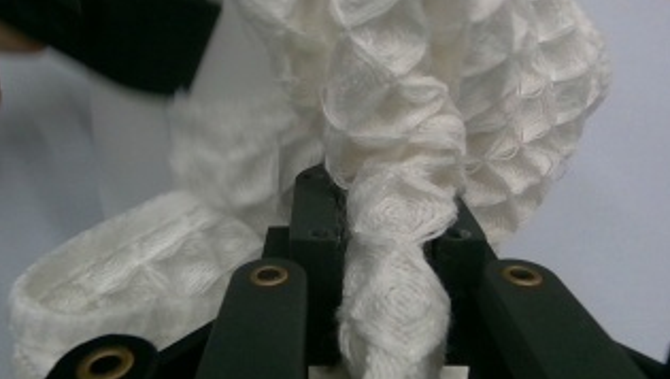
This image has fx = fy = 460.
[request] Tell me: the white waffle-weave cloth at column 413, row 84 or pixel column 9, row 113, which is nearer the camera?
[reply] The white waffle-weave cloth at column 413, row 84
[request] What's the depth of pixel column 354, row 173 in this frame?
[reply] Approx. 4 inches
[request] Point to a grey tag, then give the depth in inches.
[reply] This image doesn't seem to have a grey tag in it.
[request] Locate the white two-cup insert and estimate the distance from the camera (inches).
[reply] I don't see the white two-cup insert anywhere in the frame.
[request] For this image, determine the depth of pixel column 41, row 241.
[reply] Approx. 7 inches
